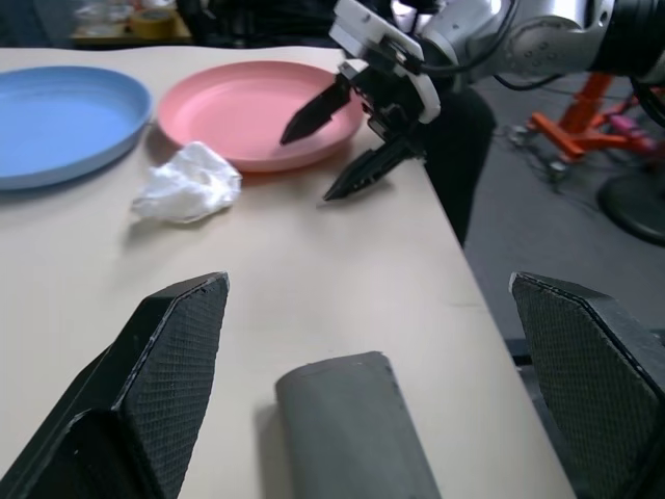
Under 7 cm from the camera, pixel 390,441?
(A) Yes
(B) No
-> B
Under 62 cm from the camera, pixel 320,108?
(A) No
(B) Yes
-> B
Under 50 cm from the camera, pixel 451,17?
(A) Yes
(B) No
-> A
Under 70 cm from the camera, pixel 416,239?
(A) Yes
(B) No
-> A
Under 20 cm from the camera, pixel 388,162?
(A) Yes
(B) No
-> B
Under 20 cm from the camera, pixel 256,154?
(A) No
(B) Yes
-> A
